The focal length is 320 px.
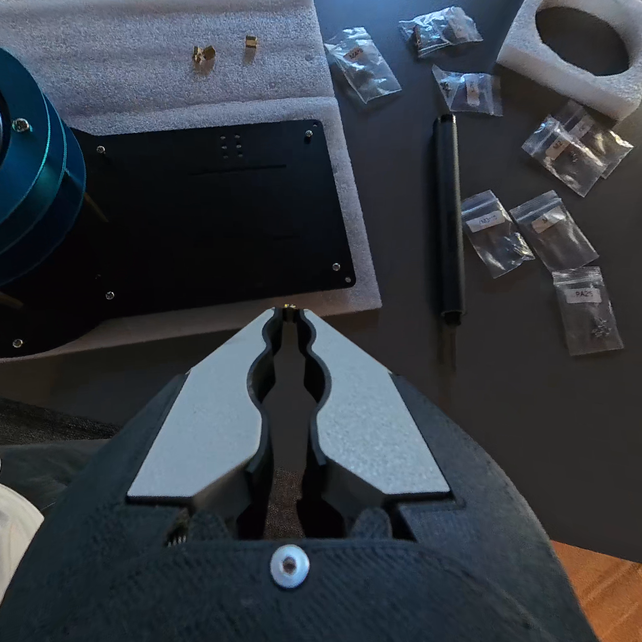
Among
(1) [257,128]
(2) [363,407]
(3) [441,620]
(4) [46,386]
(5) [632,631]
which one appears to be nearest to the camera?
(3) [441,620]

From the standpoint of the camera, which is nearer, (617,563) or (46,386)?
(46,386)

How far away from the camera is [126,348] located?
7.56 inches

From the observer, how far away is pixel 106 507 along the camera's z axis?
5.7 centimetres

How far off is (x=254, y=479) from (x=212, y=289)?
0.153 meters

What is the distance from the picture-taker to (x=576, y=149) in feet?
0.939

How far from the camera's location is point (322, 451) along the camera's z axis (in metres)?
0.071

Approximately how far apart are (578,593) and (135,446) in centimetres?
174.7

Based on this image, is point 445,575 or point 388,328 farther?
point 388,328

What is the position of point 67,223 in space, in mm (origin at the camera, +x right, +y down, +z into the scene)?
(-125, -47, 153)

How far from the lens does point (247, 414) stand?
8.0 cm

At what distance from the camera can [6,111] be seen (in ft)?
0.451

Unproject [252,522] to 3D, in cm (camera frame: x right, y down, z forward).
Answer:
(-4.0, 11.7, 17.7)

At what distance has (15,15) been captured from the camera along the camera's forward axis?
24.2cm

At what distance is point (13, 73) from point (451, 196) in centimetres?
25.0

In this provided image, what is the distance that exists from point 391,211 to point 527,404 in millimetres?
160

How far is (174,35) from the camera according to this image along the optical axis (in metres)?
0.258

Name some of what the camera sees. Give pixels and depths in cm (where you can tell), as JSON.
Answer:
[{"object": "dark matte tabletop", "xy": [536, 414], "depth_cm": 22.1}, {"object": "small brass standoff", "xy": [288, 312]}, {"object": "white foam sheet", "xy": [117, 20], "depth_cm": 25.4}, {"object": "round cutout", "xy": [582, 37], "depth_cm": 32.5}, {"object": "black screwdriver", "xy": [448, 221], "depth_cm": 23.7}, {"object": "black base plate", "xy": [209, 221], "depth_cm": 21.2}]
